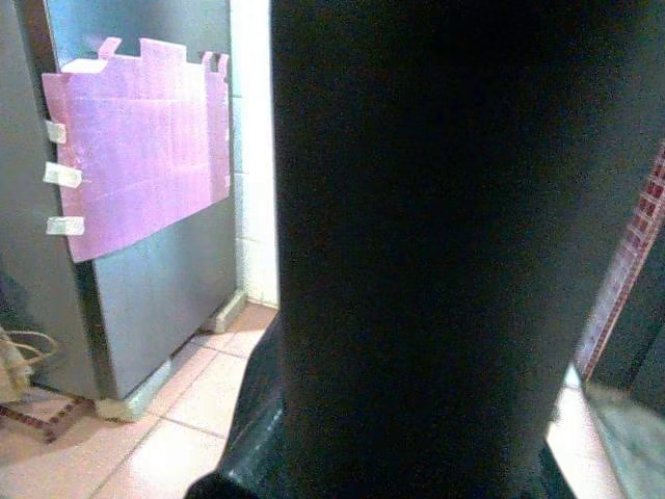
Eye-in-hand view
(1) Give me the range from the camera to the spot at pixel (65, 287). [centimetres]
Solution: 83.7
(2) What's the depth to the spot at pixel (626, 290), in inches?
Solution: 45.7
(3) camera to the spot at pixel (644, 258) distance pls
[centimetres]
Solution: 110.4
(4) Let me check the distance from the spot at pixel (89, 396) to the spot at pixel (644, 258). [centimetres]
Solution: 141.2
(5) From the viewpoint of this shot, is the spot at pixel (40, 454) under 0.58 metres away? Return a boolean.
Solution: false
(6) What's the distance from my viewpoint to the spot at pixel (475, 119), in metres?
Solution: 0.051
